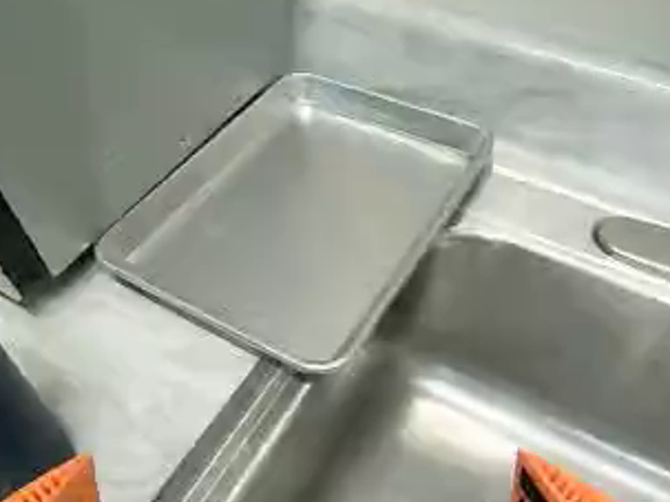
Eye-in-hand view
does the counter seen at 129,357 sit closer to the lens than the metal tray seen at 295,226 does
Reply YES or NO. YES
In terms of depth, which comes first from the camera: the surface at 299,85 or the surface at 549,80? The surface at 549,80, I think.
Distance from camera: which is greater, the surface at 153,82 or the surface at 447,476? The surface at 447,476.
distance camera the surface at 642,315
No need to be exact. Depth: 47 centimetres.
